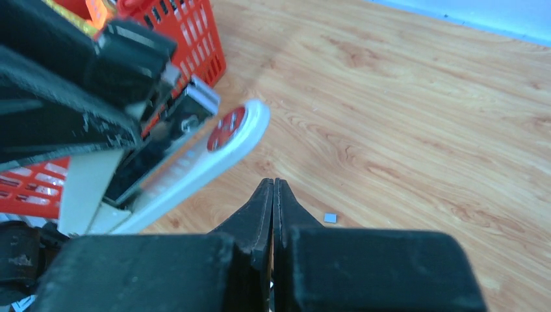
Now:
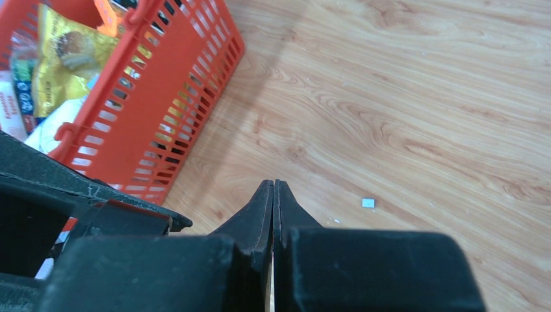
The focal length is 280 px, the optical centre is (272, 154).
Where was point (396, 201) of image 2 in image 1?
[357, 218]
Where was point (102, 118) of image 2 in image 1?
hidden
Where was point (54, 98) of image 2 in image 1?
hidden
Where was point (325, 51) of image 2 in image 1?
[300, 80]
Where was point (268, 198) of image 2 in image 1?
on the gripper
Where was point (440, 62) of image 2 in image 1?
[399, 100]
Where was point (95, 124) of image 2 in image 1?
hidden
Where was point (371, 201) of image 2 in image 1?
[333, 216]
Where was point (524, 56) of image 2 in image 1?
[464, 103]
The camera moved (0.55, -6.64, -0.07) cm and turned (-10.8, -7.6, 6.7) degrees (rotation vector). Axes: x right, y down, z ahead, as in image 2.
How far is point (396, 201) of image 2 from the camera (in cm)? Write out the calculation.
Match in image 1: (357, 218)
Lens distortion: small
Without the rotation = (357, 218) rotated by (10.8, 7.6, -6.7) degrees = (401, 153)
Shift in y = 153 - 201 = -48 px
Pixels from centre = 153 - 154 = -1 px
Depth = (focal length * move down - pixels from centre * move ahead) / shift = (280 * (-6.64) - (-1) * (-0.07)) / (-48) = (-1859.2 - 0.07) / (-48) = -1859.27 / (-48) = 38.7 cm
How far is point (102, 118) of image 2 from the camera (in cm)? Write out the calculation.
Match in image 1: hidden, so can't triangulate
Estimated depth ≈ 33.5 cm
